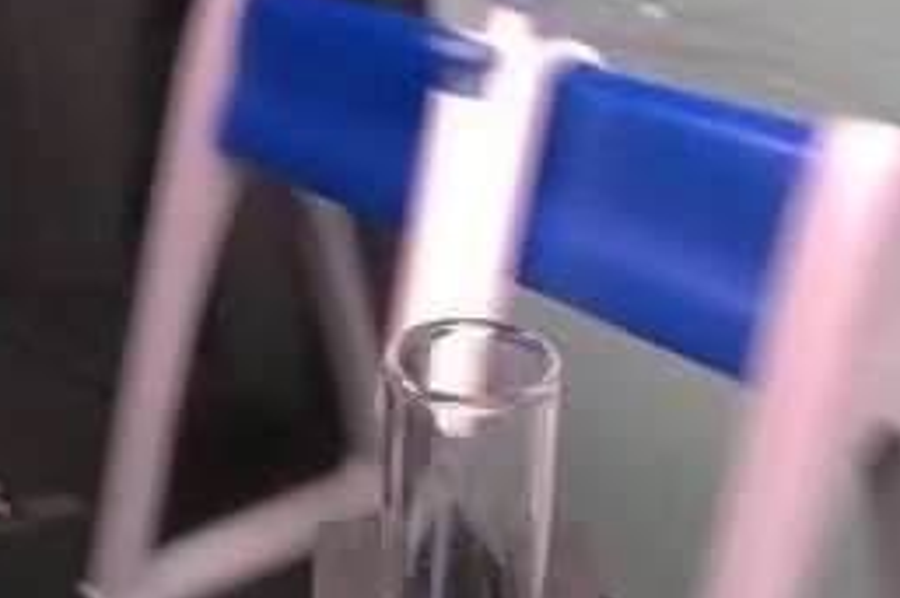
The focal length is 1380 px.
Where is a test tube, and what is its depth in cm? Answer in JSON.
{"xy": [467, 382], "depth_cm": 14.3}
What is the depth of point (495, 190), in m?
0.397
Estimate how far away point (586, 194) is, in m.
0.403
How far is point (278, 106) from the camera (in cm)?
51.6
